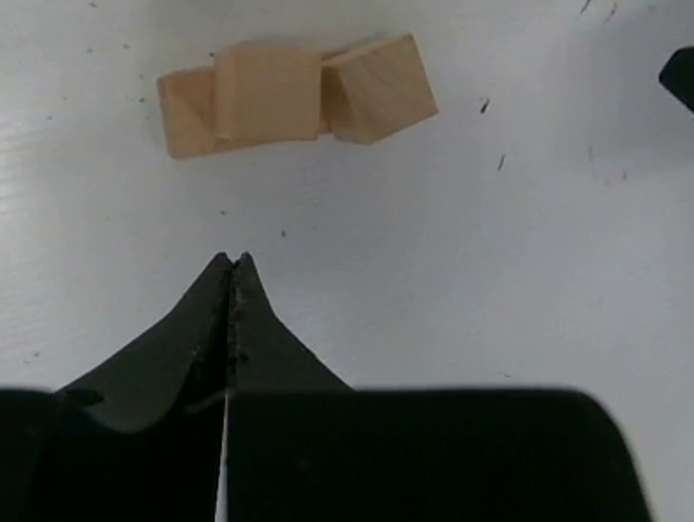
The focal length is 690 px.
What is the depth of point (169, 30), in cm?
25.5
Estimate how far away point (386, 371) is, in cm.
29.6
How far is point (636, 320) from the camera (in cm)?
33.1
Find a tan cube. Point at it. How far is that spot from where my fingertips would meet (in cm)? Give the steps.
Where the fingertips would meet: at (228, 265), depth ≈ 14.9 cm
Tan cube: at (376, 83), depth ≈ 23.2 cm
Forward = object depth - fingertip depth = 23.2 - 14.9 = 8.3 cm
Right of the fingertips ≈ 4.6 cm
Down from the fingertips ≈ -5.2 cm
Straight-line distance = √(forward² + right² + down²) = √(8.3² + 4.6² + (-5.2)²) = 10.8 cm
